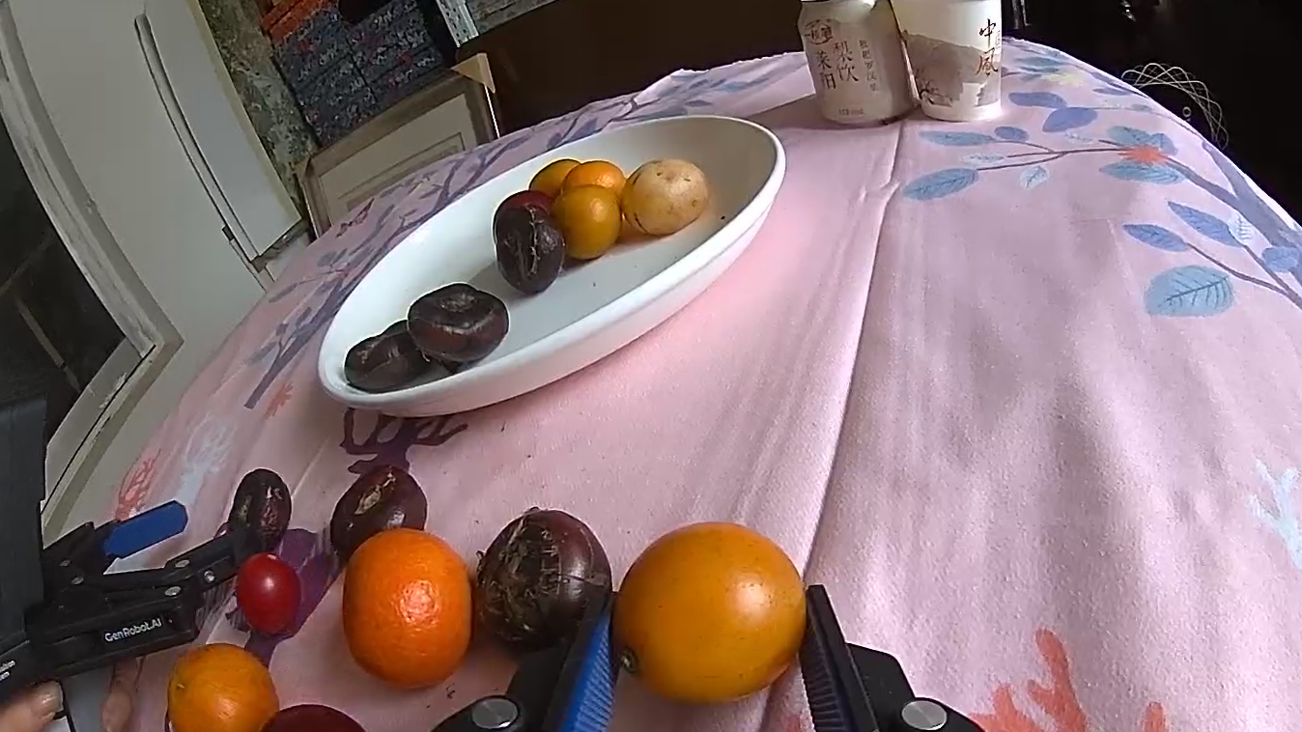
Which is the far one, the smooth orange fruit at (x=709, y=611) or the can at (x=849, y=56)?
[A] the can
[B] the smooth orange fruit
A
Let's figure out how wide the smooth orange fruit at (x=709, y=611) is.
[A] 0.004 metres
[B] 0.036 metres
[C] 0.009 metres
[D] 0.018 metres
B
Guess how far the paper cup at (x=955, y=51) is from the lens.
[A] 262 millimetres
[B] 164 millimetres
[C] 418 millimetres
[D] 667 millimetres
A
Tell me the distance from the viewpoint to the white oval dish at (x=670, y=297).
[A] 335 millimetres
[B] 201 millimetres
B
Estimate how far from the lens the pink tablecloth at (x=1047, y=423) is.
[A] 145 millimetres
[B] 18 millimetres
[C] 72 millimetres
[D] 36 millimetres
A
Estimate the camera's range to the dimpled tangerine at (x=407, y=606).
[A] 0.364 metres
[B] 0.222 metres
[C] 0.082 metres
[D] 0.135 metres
D
